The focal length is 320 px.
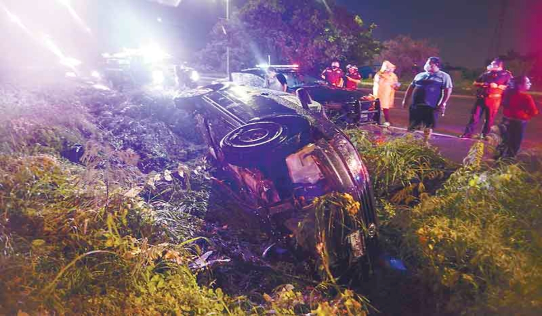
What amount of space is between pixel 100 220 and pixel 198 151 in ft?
9.73

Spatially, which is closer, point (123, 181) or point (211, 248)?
point (211, 248)

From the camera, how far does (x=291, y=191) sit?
9.43 feet

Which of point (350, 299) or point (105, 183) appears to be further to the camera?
point (105, 183)

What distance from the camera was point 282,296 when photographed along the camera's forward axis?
8.28 feet

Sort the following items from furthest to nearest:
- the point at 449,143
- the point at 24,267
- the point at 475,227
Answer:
1. the point at 449,143
2. the point at 475,227
3. the point at 24,267

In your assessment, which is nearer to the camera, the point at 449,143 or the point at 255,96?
the point at 255,96

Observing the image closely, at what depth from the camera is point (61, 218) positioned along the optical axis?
2674 millimetres

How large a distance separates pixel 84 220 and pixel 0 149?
87.8 inches

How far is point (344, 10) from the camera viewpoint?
16562mm

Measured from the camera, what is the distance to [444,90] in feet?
18.0

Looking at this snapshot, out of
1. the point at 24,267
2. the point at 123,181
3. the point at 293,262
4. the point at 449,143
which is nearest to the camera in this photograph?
the point at 24,267

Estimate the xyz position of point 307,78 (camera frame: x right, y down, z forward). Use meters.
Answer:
(0.90, -1.96, 8.00)

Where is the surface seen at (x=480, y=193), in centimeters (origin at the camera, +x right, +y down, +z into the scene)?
(198, 34, 307)

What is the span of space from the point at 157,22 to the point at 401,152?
1236 inches

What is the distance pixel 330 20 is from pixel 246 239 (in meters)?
14.7

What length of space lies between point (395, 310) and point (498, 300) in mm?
847

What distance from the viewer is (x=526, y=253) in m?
2.38

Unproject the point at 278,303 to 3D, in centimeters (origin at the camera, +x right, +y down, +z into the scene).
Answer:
(6, 111, 248)

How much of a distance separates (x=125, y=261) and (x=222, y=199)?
1862 millimetres

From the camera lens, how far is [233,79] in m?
8.79

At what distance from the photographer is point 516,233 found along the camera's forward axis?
2.56 m

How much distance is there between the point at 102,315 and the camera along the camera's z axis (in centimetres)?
207
